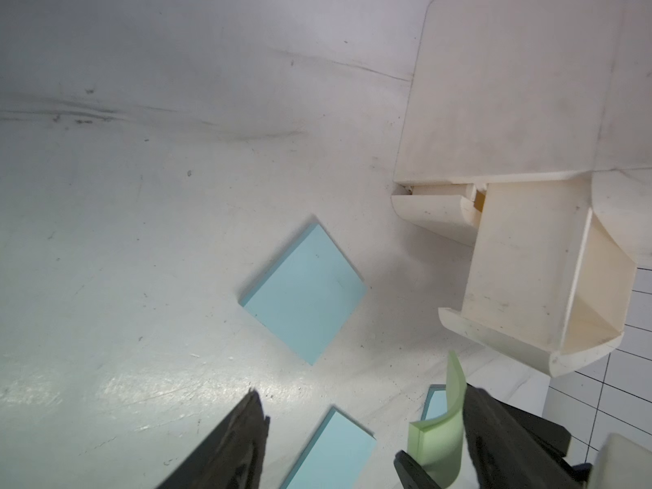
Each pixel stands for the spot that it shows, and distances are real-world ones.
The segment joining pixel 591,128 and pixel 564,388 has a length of 78.5 cm.
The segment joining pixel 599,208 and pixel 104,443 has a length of 30.3 cm.
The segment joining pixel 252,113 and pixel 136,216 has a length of 8.8 cm.
